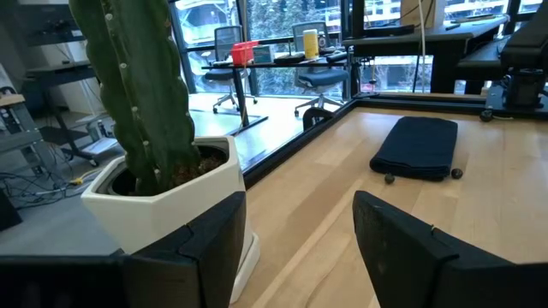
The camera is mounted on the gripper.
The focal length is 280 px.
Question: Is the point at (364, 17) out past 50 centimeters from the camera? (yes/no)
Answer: Yes.

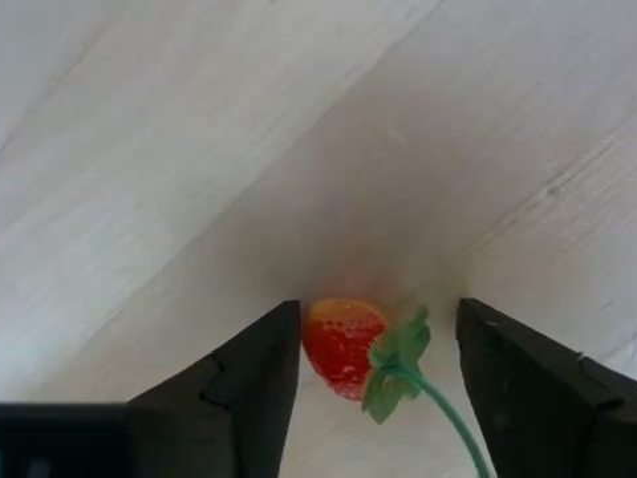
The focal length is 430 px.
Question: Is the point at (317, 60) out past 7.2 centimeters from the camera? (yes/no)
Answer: Yes.

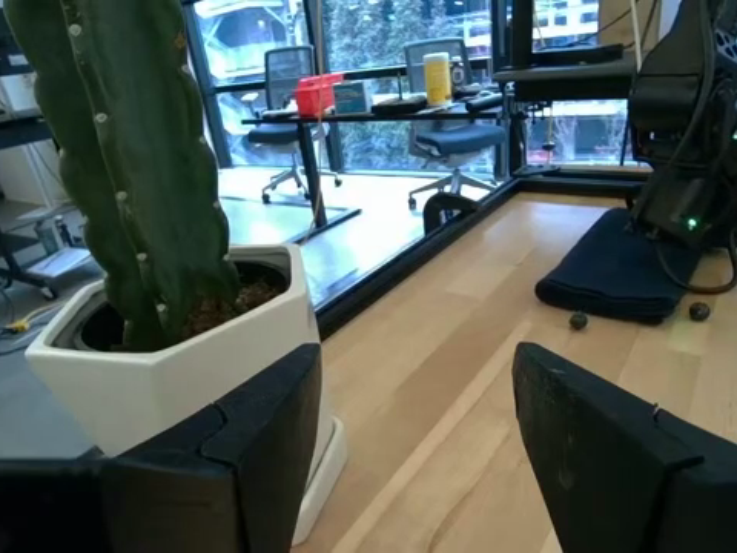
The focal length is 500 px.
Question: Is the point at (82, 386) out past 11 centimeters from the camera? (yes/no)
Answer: Yes.

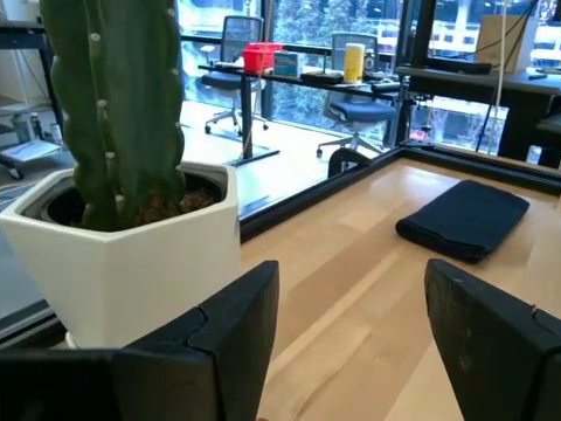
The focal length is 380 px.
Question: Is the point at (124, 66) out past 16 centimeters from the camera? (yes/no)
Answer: Yes.

